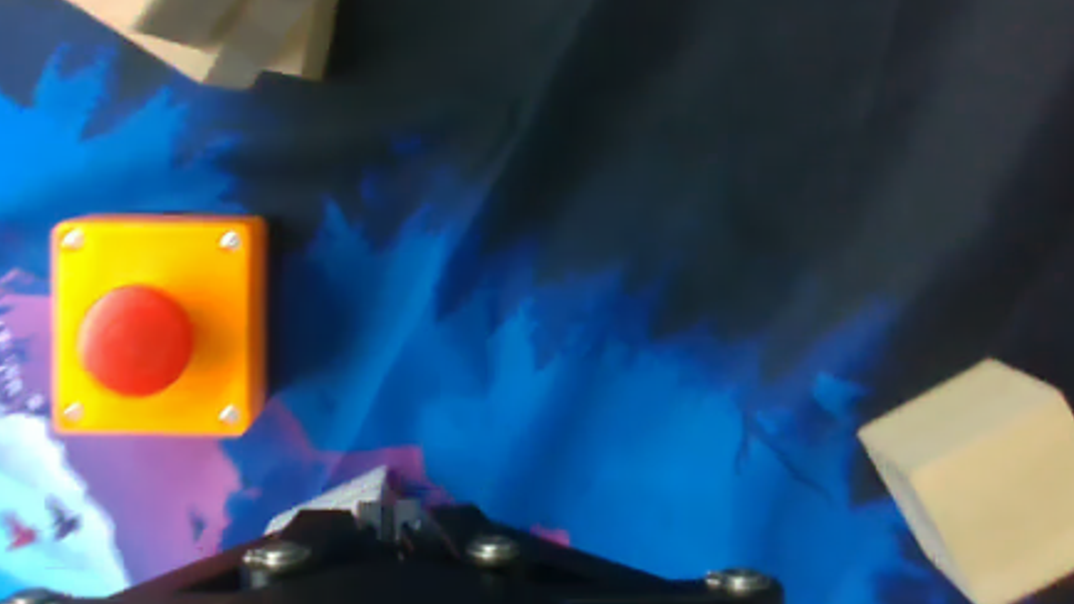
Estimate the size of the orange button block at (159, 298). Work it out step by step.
Physical span ≈ 8.2 cm
Edge pixels: (159, 216), (159, 434)
Span in the image = 434 − 216 = 218 px
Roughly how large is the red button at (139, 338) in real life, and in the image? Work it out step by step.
Physical span ≈ 3.8 cm
Edge pixels: (98, 380), (175, 303)
Span in the image = √((175 − 98)² + (380 − 303)²) = 109 px
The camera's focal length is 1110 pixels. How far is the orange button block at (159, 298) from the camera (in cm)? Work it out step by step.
Depth = focal length × physical span ÷ span in the image = 1110 × 8.2 ÷ 218 = 41.8 cm
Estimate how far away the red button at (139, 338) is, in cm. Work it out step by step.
Depth = focal length × physical span ÷ span in the image = 1110 × 3.8 ÷ 109 = 38.7 cm
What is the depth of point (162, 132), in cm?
48.1
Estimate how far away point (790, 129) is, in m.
0.463
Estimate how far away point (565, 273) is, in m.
0.472
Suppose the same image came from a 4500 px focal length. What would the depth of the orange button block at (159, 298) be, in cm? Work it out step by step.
Depth = focal length × physical span ÷ span in the image = 4500 × 8.2 ÷ 218 = 169.3 cm
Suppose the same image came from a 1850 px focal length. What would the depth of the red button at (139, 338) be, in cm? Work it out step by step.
Depth = focal length × physical span ÷ span in the image = 1850 × 3.8 ÷ 109 = 64.5 cm
